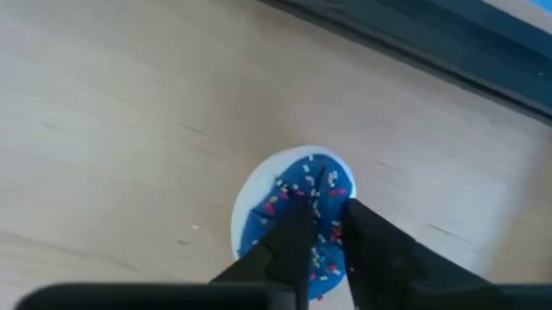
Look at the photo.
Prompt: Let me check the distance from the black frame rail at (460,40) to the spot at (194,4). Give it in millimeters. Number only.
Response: 89

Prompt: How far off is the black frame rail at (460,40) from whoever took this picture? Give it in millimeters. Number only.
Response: 108

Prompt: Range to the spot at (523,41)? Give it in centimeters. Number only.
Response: 11.2

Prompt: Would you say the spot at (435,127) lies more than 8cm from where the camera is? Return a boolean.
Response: true

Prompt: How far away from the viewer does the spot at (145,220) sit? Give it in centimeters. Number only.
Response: 12.4

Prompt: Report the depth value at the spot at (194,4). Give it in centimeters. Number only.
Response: 11.6

